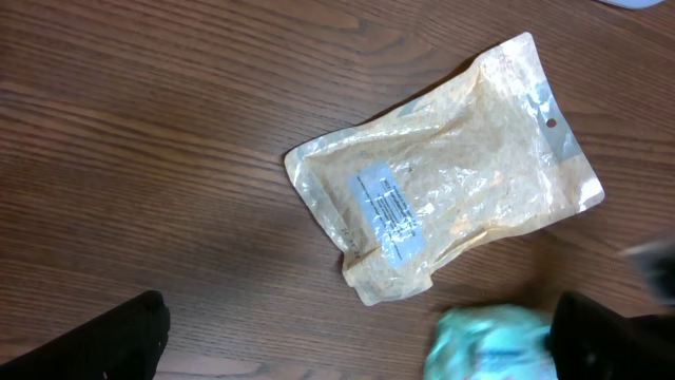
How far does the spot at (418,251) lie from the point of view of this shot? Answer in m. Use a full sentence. Relative to the camera, the spot at (418,251) sits at a depth of 0.260 meters.
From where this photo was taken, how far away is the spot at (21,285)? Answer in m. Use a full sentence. The estimated depth of the spot at (21,285) from the camera is 0.231 meters.
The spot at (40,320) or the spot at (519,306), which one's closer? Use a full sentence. Between the spot at (519,306) and the spot at (40,320), the one that comes first in depth is the spot at (40,320).
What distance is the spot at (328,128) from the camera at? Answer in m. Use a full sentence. The spot at (328,128) appears at a camera distance of 0.271 meters.
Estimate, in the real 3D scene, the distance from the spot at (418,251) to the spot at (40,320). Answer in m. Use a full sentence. The direct distance between the spot at (418,251) and the spot at (40,320) works out to 0.272 meters.
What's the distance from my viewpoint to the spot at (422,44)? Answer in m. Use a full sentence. The z-distance from the camera to the spot at (422,44) is 0.284 meters.
